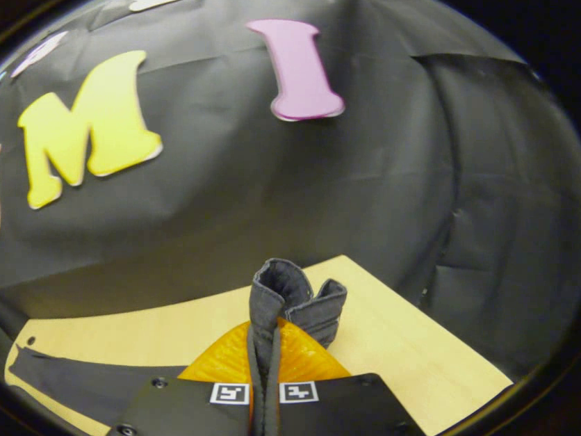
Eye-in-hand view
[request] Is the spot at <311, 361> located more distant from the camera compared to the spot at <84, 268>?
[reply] no
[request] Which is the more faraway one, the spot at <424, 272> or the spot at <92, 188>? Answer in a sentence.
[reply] The spot at <424, 272> is deeper.
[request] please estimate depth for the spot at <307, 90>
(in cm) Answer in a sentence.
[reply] I'd estimate 41.0 centimetres.
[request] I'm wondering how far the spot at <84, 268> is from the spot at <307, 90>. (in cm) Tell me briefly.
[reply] Around 65.8 centimetres.
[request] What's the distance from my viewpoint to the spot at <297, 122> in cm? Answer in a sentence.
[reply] The camera is 43.1 centimetres from the spot at <297, 122>.
